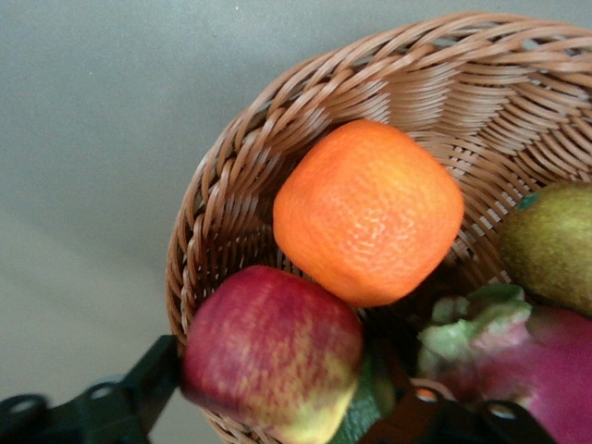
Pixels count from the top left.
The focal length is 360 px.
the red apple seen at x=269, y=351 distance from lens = 12.1 centimetres
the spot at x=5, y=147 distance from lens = 22.1 centimetres
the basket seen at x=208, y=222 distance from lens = 14.7 centimetres
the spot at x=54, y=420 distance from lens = 10.1 centimetres
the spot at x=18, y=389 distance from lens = 26.8 centimetres
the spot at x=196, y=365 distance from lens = 12.5 centimetres
